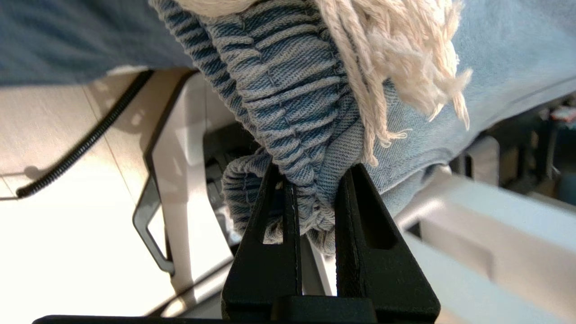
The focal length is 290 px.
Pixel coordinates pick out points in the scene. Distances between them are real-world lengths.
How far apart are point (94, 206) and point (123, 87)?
0.948 ft

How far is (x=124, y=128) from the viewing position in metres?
0.66

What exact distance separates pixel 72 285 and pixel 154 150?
19.53 inches

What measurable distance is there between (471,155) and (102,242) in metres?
0.78

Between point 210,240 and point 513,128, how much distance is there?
548 millimetres

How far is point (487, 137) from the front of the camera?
1.243 feet

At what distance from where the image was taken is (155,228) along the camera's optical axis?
551 mm

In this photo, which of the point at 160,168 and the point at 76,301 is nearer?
the point at 160,168

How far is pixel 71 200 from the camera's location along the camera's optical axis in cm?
65.6

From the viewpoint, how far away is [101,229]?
70.8 cm

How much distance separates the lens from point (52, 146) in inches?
23.77

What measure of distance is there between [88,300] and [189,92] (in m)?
0.62

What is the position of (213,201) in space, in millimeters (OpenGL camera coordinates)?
(-146, -70, -581)

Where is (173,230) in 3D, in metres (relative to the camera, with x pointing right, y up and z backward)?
(-0.217, -0.123, -0.554)

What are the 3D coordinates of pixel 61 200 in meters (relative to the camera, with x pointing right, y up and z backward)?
(-0.500, -0.077, -0.645)

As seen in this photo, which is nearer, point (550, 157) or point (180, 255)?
point (550, 157)

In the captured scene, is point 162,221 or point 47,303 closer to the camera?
point 162,221

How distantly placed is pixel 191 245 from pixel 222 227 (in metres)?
0.07

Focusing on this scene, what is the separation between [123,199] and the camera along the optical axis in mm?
699

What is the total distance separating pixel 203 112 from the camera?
0.50m

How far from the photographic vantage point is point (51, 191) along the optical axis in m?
0.63
